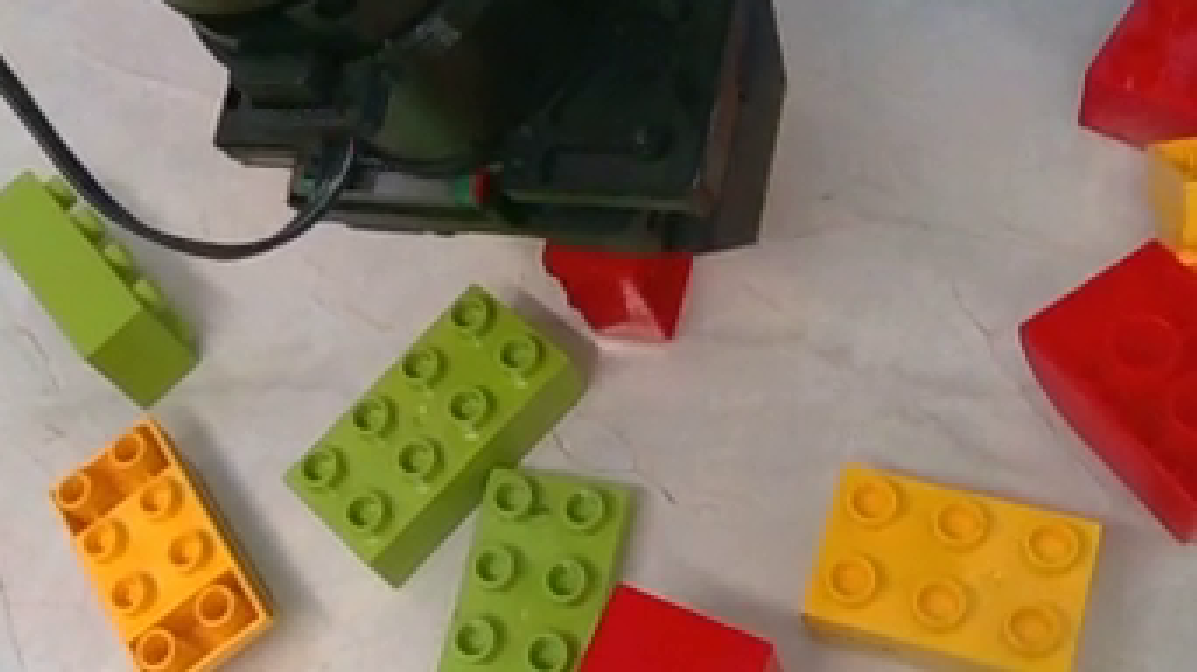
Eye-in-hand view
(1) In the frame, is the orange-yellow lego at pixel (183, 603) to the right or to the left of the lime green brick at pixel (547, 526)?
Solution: Left
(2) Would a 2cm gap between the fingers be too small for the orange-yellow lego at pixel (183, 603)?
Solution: Yep
